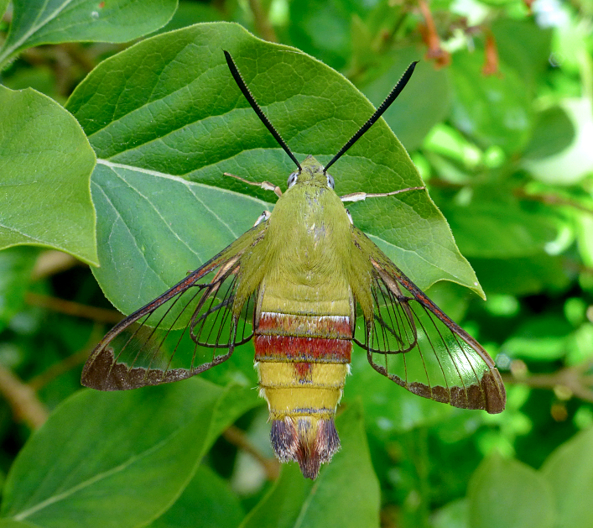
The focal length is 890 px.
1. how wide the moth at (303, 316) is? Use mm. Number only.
51
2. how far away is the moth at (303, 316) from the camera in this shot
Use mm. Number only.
106
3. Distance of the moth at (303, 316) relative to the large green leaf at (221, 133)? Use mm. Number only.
24
